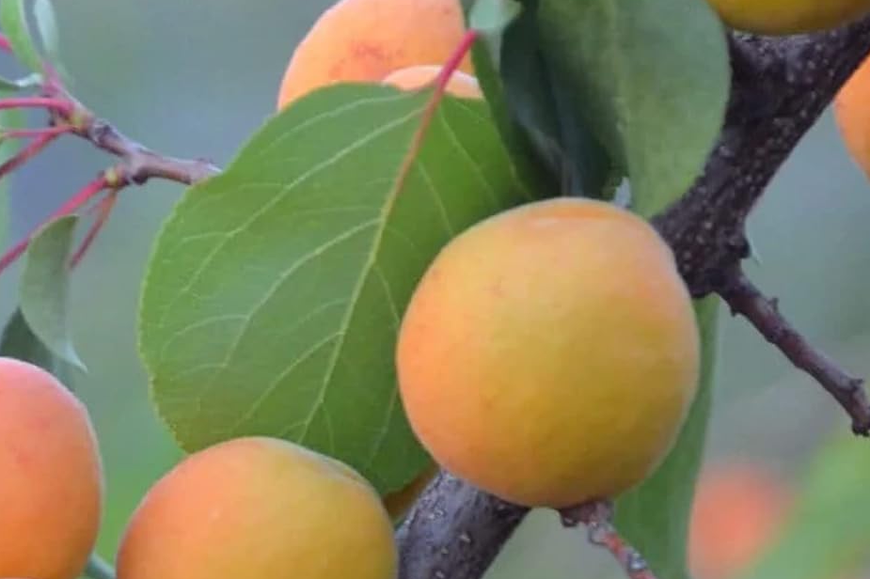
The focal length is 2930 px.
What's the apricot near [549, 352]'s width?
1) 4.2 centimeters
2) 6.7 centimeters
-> 1
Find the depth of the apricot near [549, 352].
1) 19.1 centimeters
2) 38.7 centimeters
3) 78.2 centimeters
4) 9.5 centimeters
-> 2
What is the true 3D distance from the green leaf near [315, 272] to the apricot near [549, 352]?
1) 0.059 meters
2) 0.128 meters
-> 1
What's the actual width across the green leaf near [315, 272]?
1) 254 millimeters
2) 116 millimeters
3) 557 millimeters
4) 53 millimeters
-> 4
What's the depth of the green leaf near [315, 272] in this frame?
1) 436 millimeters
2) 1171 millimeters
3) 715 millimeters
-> 1
